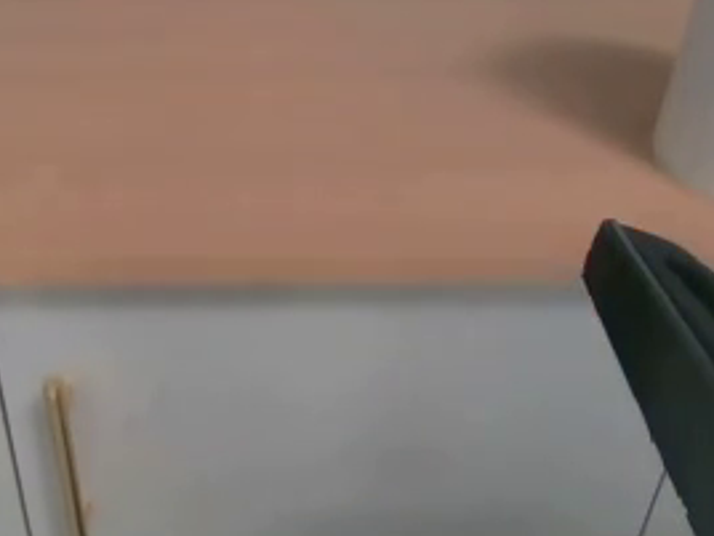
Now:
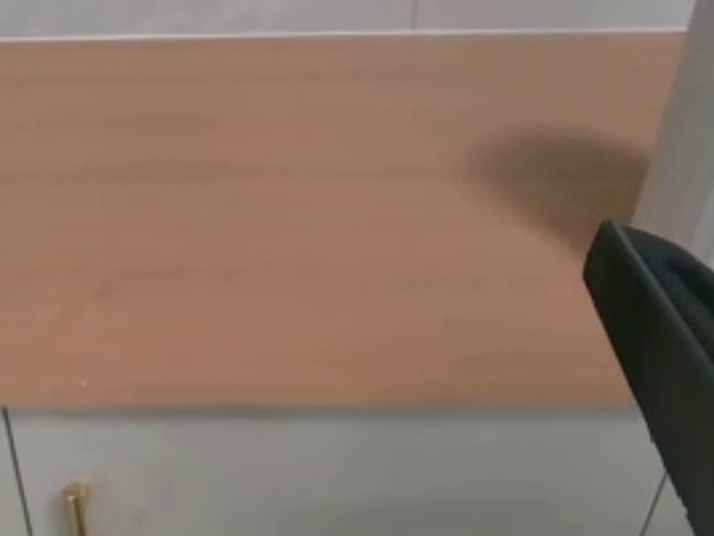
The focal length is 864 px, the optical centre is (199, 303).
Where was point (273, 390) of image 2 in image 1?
[273, 266]
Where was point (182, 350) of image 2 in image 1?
[174, 228]
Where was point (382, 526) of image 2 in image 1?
[392, 435]
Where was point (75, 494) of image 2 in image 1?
[58, 395]
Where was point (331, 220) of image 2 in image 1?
[336, 114]
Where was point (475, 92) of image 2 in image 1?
[487, 8]
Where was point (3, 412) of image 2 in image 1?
out of view
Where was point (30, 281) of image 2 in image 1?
[11, 169]
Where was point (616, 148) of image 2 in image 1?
[639, 54]
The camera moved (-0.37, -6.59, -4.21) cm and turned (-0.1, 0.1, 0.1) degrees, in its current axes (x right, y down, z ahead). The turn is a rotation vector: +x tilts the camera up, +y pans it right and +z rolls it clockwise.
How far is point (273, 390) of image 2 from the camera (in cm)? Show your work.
In image 1: (273, 266)
Lens distortion: small
Without the rotation = (273, 266) rotated by (0.1, -0.1, -0.1) degrees = (271, 264)
Disparity in y = 264 - 390 = -126 px
Pixels from centre = 264 - 303 = -39 px
Depth = (focal length * move down - pixels from centre * move ahead) / disparity = (864 * (-6.59) - (-39) * (-4.21)) / (-126) = (-5693.76 - 164.19) / (-126) = -5857.95 / (-126) = 46.5 cm
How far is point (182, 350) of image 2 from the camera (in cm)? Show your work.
In image 1: (174, 228)
Lens distortion: small
Without the rotation = (174, 228) rotated by (0.1, -0.1, -0.1) degrees = (172, 227)
Disparity in y = 227 - 350 = -123 px
Pixels from centre = 227 - 303 = -76 px
Depth = (focal length * move down - pixels from centre * move ahead) / disparity = (864 * (-6.59) - (-76) * (-4.21)) / (-123) = (-5693.76 - 319.96) / (-123) = -6013.72 / (-123) = 48.9 cm
